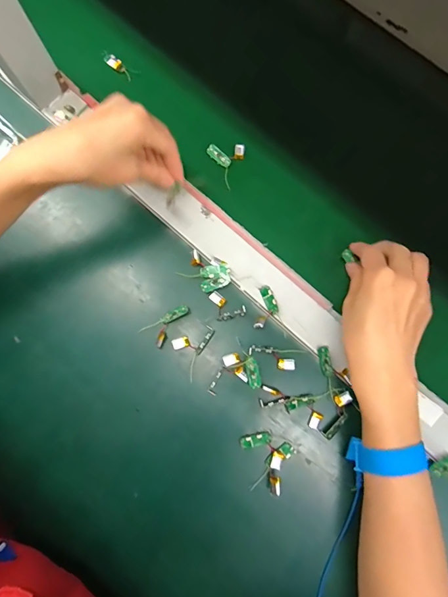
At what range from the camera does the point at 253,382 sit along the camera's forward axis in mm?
344

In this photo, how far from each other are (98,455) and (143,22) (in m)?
0.64

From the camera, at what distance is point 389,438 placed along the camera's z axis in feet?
0.91

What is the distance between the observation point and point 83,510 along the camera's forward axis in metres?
0.33

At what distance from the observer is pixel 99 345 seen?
359mm

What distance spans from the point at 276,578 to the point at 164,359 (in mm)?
211

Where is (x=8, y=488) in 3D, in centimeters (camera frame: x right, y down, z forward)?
(-18.8, 16.6, 32.9)

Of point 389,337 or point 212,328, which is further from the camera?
point 212,328

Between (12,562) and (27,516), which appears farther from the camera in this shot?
(27,516)

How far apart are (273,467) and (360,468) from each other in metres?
0.07

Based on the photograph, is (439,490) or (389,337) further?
(439,490)

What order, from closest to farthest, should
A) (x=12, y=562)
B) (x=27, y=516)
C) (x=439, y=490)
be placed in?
(x=12, y=562)
(x=27, y=516)
(x=439, y=490)

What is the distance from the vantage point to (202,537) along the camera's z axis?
0.32m

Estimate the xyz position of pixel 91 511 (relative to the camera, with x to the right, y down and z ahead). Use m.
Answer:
(-0.116, 0.186, 0.328)

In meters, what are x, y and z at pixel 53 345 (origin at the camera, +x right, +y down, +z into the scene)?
(-0.165, 0.045, 0.363)

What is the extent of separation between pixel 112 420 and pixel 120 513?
7.8 cm

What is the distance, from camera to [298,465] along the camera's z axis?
33.6 centimetres

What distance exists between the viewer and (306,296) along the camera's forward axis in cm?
36.8

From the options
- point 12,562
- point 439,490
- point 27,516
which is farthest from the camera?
point 439,490

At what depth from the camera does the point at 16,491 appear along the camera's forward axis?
32.9 cm

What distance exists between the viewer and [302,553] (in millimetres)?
322

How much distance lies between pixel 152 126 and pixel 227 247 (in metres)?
0.13

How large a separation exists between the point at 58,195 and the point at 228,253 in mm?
191
